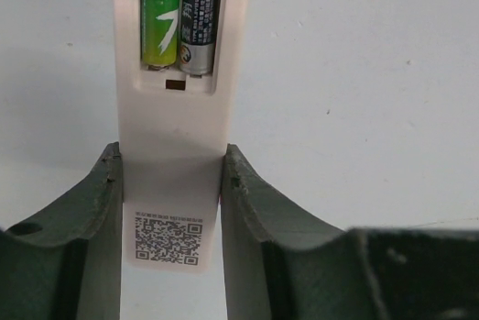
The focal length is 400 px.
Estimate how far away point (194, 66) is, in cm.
11.2
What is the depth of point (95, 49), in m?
0.215
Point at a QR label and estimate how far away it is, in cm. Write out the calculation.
Pixel: (168, 236)
Opposite edges: (135, 235), (200, 242)
Apparent size = √((200 − 135)² + (242 − 235)²) = 65 px
Real size ≈ 2.4 cm
Depth = focal length × real size / apparent size = 400 × 2.4 / 65 = 14.8 cm
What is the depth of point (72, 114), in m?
0.229
